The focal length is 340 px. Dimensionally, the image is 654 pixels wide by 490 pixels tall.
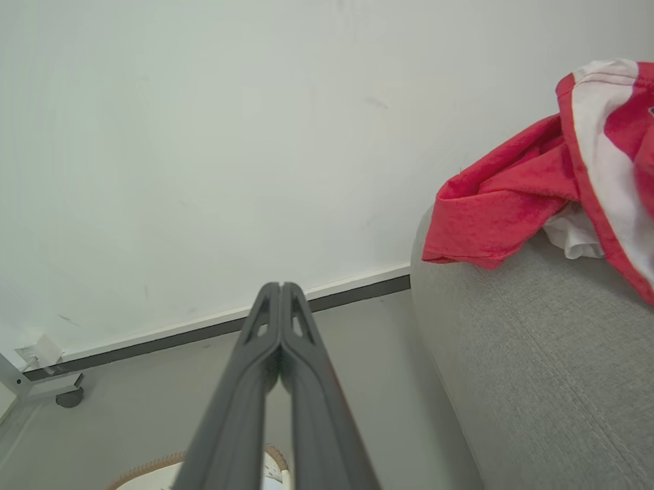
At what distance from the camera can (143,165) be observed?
632 mm

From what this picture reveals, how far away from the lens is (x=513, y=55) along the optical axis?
60.0 cm

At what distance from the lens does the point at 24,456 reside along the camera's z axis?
659mm

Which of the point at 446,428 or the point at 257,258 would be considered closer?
the point at 446,428

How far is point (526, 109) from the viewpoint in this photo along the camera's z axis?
645 mm

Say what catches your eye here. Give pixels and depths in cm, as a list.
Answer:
- seat (565, 381): 22.5 cm
- clothing (584, 190): 23.9 cm

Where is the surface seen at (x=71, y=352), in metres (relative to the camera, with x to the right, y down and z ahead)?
(-0.741, 0.309, 0.853)

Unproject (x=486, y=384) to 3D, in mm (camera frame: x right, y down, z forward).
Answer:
(133, 117, 285)

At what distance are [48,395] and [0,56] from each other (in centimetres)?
77.5

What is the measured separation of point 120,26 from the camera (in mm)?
524

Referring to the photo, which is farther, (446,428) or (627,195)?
(446,428)

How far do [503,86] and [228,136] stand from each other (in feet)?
1.610

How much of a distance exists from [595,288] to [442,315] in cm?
14.9

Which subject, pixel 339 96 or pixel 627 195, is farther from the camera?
pixel 339 96

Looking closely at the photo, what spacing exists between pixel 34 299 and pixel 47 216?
273 mm

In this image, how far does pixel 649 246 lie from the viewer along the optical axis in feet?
0.719

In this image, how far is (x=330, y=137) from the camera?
0.641m

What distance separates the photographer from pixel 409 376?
62.1 centimetres
